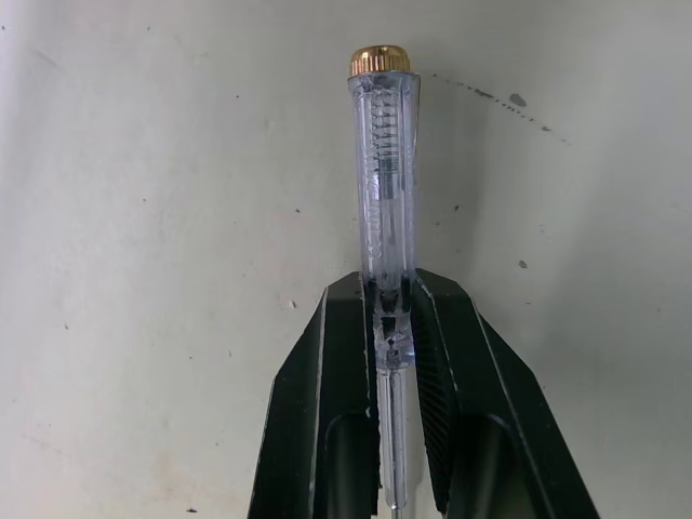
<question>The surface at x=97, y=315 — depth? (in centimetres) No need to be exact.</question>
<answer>Roughly 12 cm.</answer>
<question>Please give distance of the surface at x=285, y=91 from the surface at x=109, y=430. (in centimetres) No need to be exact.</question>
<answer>Approximately 11 cm.</answer>
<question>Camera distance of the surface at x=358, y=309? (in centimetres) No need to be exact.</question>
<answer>8 cm from the camera.</answer>
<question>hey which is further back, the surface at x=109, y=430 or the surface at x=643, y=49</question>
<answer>The surface at x=109, y=430 is further.</answer>
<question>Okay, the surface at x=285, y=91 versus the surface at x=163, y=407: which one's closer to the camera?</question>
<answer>The closer one is the surface at x=285, y=91.</answer>
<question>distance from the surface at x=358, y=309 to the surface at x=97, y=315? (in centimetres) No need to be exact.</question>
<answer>About 8 cm, straight-line.</answer>
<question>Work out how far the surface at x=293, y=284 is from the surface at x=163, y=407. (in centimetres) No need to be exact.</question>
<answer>Roughly 5 cm.</answer>
